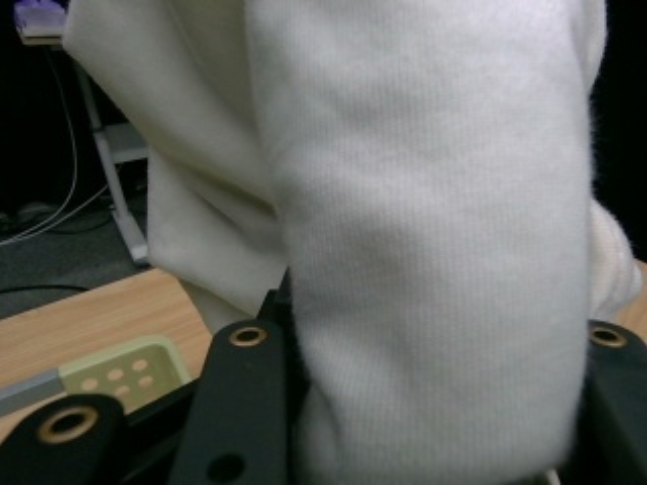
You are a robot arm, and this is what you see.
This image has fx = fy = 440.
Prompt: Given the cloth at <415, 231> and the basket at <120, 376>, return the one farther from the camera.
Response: The basket

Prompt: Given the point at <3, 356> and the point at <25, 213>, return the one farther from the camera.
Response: The point at <25, 213>

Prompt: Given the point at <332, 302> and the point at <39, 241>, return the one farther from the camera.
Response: The point at <39, 241>

